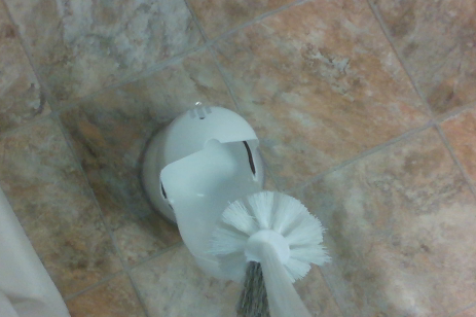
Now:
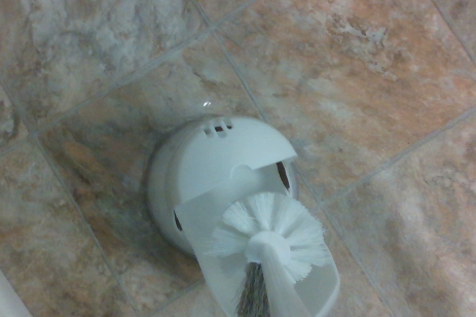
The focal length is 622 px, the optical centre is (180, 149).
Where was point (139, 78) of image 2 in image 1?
[145, 77]
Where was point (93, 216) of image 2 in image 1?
[96, 183]
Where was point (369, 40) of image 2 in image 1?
[334, 67]
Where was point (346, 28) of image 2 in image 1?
[317, 55]
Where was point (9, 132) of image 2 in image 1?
[36, 108]
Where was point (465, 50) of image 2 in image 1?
[410, 83]
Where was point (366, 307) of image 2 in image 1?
[310, 280]
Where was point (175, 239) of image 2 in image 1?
[160, 208]
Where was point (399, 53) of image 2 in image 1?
[358, 79]
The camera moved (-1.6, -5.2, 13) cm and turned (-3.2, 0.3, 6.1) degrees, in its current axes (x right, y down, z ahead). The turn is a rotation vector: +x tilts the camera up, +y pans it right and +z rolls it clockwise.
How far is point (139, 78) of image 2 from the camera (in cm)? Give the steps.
In image 1: (145, 77)
Lens distortion: small
Without the rotation = (145, 77) rotated by (3.2, -0.3, -6.1) degrees = (132, 46)
Disparity in y = 46 - 78 = -32 px
Pixels from centre = 46 - 149 = -103 px
Depth = (focal length * move down - pixels from centre * move ahead) / disparity = (622 * (-5.2) - (-103) * 13) / (-32) = (-3234.4 - (-1339)) / (-32) = -1895.4 / (-32) = 59.2 cm
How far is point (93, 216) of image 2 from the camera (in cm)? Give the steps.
In image 1: (96, 183)
Lens distortion: small
Without the rotation = (96, 183) rotated by (3.2, -0.3, -6.1) degrees = (95, 157)
Disparity in y = 157 - 216 = -59 px
Pixels from centre = 157 - 149 = 8 px
Depth = (focal length * move down - pixels from centre * move ahead) / disparity = (622 * (-5.2) - 8 * 13) / (-59) = (-3234.4 - 104) / (-59) = -3338.4 / (-59) = 56.6 cm
